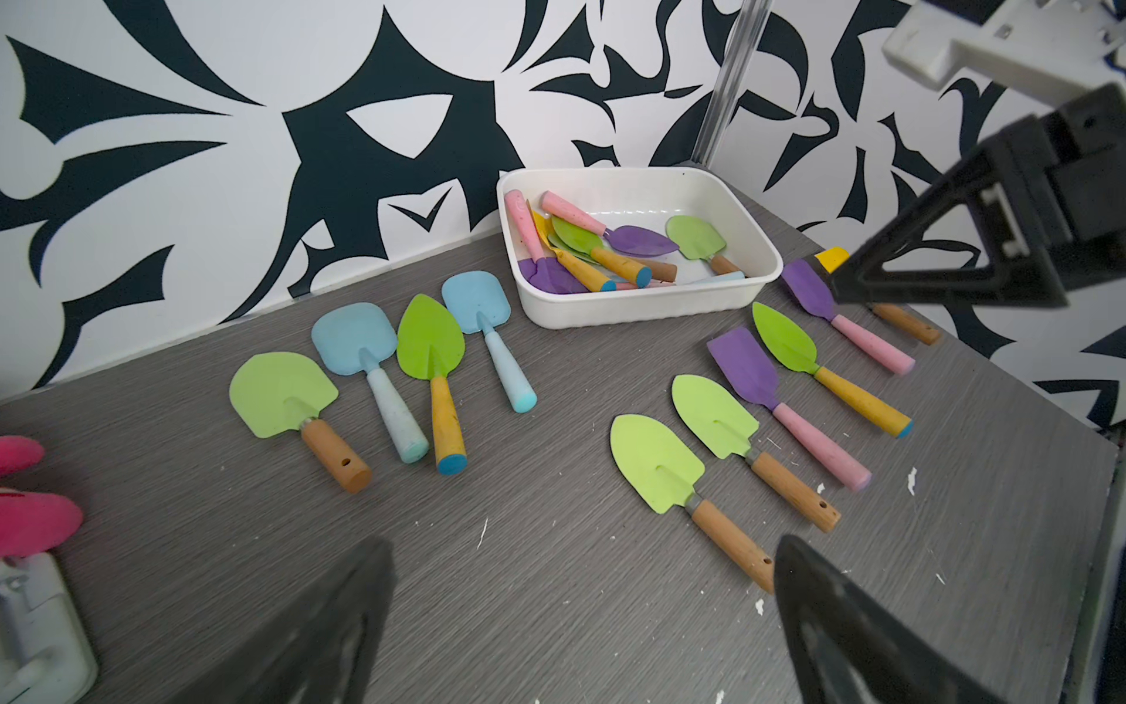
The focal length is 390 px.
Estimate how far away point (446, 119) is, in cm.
47.5
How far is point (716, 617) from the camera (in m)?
0.32
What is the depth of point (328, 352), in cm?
40.3
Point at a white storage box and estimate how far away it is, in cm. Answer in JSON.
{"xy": [627, 196], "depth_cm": 62.3}
